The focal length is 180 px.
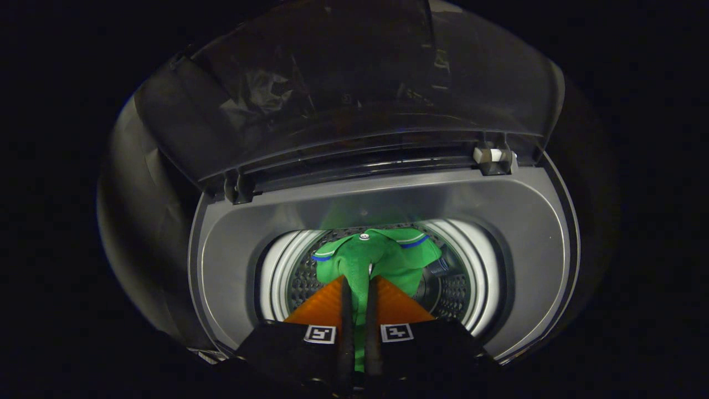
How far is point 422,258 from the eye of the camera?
0.157 m

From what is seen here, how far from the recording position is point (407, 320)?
0.243 feet

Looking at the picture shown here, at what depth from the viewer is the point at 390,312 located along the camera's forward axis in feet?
0.278

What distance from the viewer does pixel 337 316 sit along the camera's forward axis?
0.084 meters

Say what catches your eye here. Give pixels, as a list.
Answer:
- drum (471, 277)
- green shirt (381, 260)

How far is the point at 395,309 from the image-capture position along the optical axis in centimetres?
8.8
